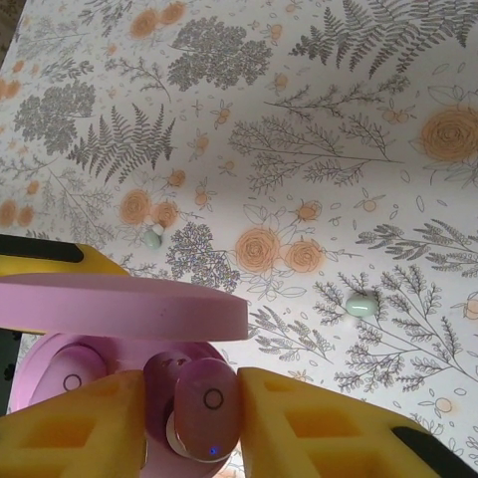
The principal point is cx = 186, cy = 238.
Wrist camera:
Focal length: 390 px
How far and in which direction is the seated earbud from the gripper's fingertips? Give it as x, y, z in millimetres using camera axes x forward, y left, z up.
(-4, 28, 3)
From the gripper's fingertips, what is the position of the open lid, in millimetres? Axes: x forward, y left, z up.
(-28, 14, 25)
